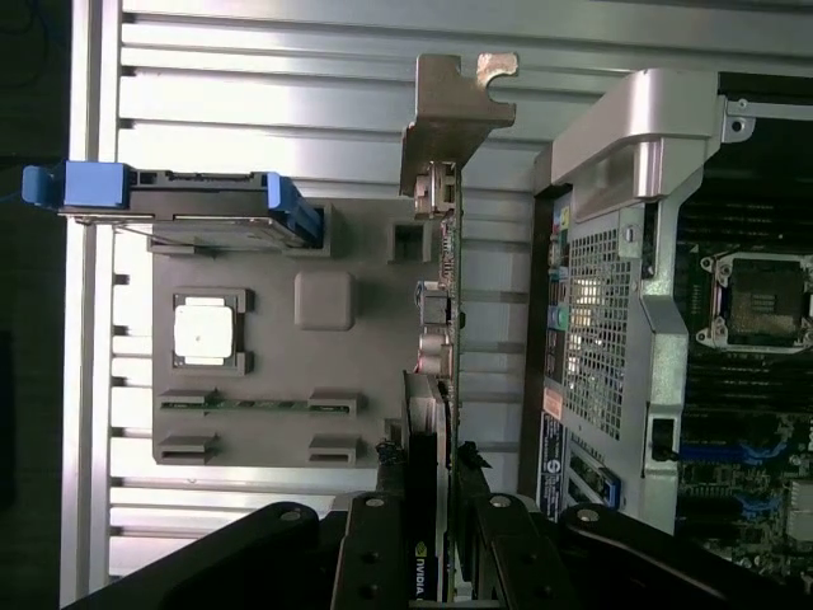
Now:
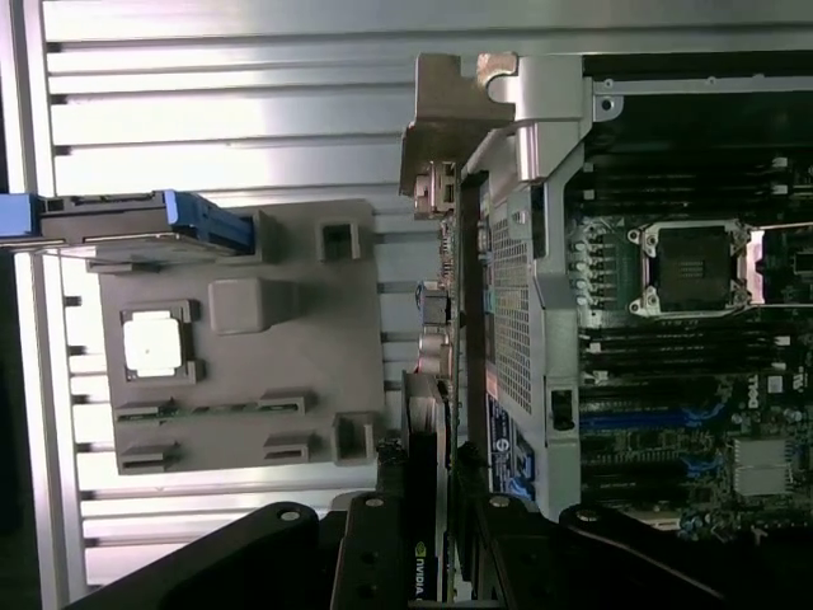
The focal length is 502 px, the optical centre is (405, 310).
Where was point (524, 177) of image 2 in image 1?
[640, 193]
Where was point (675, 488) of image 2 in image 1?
[726, 526]
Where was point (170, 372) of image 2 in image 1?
[219, 362]
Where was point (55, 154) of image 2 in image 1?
[119, 126]
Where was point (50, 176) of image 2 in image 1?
[112, 147]
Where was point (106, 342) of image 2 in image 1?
[154, 325]
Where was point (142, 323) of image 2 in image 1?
[195, 309]
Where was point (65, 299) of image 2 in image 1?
[114, 276]
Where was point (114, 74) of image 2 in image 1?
[188, 50]
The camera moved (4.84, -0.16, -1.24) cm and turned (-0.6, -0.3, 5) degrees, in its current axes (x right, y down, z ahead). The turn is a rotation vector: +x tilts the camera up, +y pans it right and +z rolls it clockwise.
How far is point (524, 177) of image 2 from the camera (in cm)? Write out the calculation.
In image 1: (640, 193)
Lens distortion: small
With the camera's turn undone = (640, 193) rotated by (0.6, 0.3, -5) degrees = (632, 167)
Disparity in x = 632 - 524 = 108 px
Pixels from centre = 632 - 405 = 227 px
Depth = (focal length * move right - pixels from centre * move ahead) / disparity = (502 * 4.84 - 227 * (-1.24)) / 108 = (2429.68 - (-281.48)) / 108 = 2711.16 / 108 = 25.1 cm
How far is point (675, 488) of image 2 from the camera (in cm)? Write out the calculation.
In image 1: (726, 526)
Lens distortion: small
With the camera's turn undone = (726, 526) rotated by (0.6, 0.3, -5) degrees = (746, 492)
Disparity in x = 746 - 675 = 71 px
Pixels from centre = 746 - 405 = 341 px
Depth = (focal length * move right - pixels from centre * move ahead) / disparity = (502 * 4.84 - 341 * (-1.24)) / 71 = (2429.68 - (-422.84)) / 71 = 2852.52 / 71 = 40.2 cm
